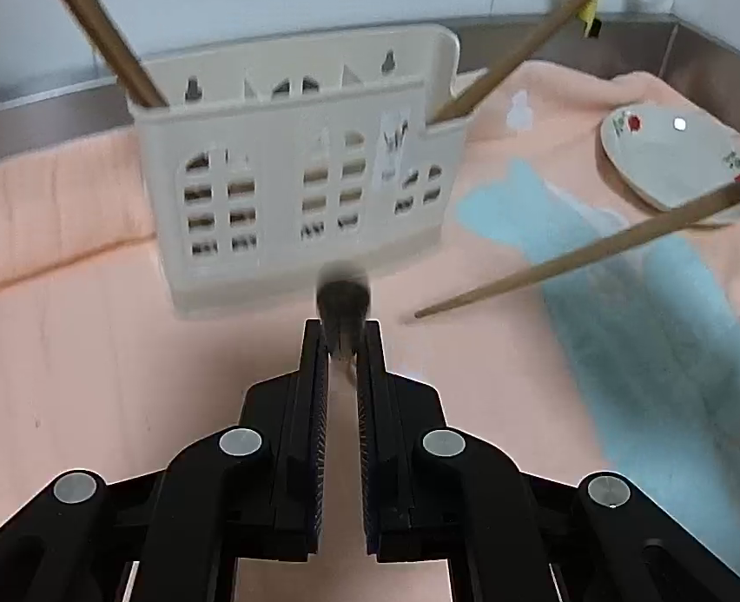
* **point x=706, y=116 depth estimate:** 490 millimeters
* **point x=35, y=257 depth beyond point x=194, y=176:** 58 millimeters
* **3D distance between point x=35, y=257 and point x=194, y=176:** 151 millimeters
* **viewer distance to point x=295, y=23:** 340 millimeters
* **point x=218, y=11 observed depth:** 306 millimeters
* **real distance point x=706, y=116 to point x=218, y=11:** 517 millimeters
